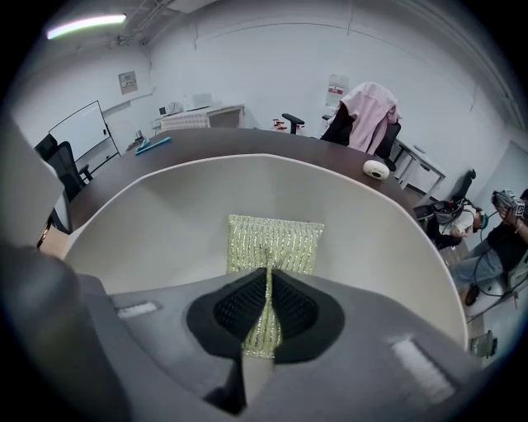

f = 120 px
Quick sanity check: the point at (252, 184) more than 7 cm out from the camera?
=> Yes.
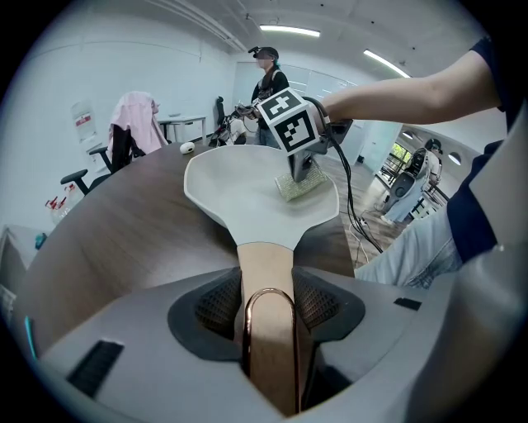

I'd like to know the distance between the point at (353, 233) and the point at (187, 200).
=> Around 161.5 cm.
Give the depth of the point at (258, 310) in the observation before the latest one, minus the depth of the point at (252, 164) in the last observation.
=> -25.1 cm.
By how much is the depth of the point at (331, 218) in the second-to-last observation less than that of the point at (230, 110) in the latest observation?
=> 362.5 cm.
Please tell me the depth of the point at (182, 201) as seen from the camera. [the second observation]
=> Around 26.3 cm.
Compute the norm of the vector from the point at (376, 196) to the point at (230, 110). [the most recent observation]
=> Around 512.3 cm.
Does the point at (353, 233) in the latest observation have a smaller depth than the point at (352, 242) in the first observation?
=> No.
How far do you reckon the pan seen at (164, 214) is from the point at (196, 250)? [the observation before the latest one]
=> Around 5.2 cm.
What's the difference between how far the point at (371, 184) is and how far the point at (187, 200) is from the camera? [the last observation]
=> Around 233.7 cm.
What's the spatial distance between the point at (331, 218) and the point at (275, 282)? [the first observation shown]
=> Around 7.3 cm.
